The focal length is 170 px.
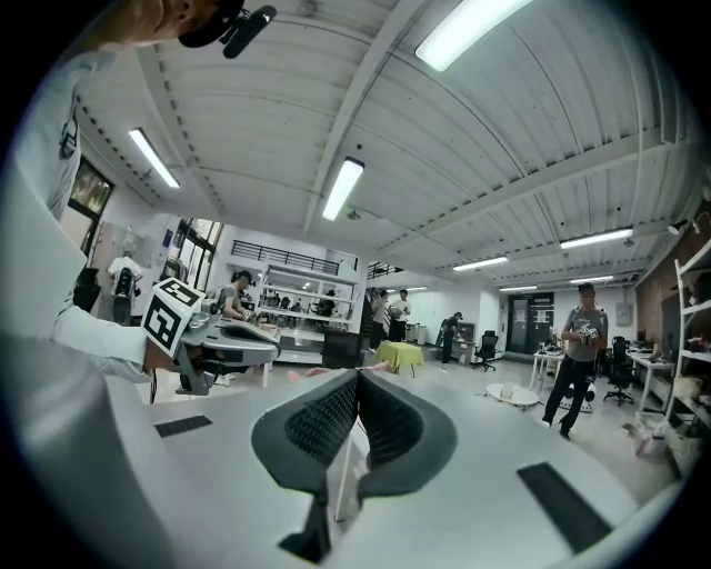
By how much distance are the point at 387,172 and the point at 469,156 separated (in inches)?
40.96

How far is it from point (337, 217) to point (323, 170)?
149.3cm

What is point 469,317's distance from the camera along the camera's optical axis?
5.199 metres

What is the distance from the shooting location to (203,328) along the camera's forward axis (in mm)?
188

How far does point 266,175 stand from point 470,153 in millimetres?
2846

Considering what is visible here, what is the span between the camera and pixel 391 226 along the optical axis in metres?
3.351

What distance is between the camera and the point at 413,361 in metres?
3.350

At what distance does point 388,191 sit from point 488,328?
566.6cm

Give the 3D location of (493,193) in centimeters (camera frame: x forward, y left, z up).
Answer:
(177.4, -181.3, 127.7)

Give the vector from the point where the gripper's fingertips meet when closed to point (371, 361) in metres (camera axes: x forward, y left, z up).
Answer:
(4.125, -0.304, -1.887)

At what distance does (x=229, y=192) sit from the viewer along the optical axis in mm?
2616

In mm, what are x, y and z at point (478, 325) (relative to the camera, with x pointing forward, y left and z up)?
(4860, -3878, -1227)

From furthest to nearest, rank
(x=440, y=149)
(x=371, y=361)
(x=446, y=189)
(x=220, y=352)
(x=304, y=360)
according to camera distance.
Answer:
1. (x=371, y=361)
2. (x=304, y=360)
3. (x=446, y=189)
4. (x=440, y=149)
5. (x=220, y=352)

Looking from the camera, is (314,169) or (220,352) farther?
(314,169)

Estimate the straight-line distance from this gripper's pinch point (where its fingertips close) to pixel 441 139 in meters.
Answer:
2.205

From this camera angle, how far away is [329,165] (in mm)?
1747

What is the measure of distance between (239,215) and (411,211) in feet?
12.985

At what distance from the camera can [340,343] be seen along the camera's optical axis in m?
2.215

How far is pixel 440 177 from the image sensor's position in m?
1.861

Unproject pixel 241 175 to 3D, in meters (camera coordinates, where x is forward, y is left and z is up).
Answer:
(2.144, 1.949, 1.855)

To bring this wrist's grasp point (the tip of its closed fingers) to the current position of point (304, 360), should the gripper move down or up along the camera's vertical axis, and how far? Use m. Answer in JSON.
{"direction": "down", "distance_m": 1.472}

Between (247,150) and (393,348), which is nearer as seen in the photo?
(247,150)

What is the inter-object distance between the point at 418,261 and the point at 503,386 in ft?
14.501

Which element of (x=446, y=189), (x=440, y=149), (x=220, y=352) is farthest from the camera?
(x=446, y=189)

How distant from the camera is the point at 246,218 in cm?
354.1

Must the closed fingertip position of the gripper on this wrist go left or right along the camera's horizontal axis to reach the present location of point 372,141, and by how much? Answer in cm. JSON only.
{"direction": "right", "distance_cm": 14.6}

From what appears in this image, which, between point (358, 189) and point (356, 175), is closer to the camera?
point (356, 175)
